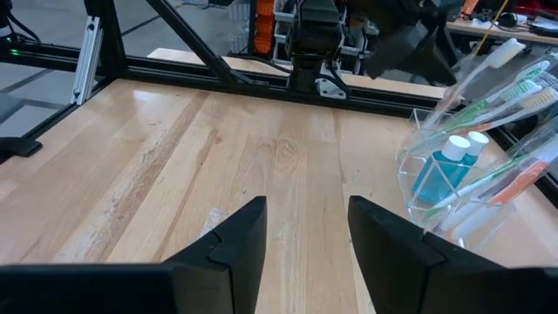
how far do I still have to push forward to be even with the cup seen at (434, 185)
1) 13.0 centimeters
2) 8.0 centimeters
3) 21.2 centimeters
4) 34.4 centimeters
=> 3)
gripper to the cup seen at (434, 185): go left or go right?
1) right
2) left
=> 1)
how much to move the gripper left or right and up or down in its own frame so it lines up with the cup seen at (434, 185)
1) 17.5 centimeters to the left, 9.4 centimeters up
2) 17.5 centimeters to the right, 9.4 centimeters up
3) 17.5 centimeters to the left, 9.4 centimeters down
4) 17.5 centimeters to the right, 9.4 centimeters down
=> 4)
